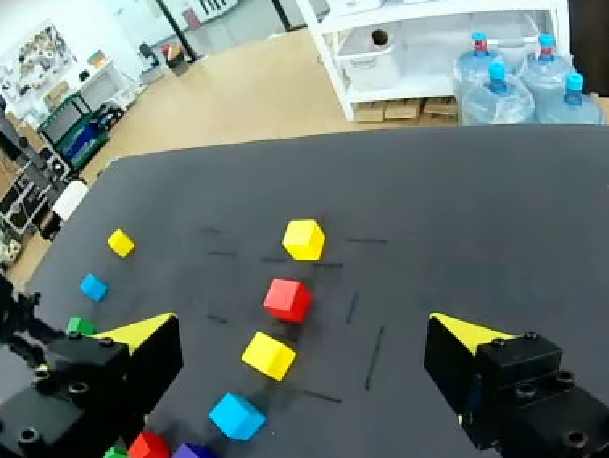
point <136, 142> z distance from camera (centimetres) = 308.7
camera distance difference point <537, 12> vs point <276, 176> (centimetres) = 60.0
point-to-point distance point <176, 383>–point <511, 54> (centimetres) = 143.6
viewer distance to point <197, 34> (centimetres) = 391.8
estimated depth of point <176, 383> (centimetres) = 32.5
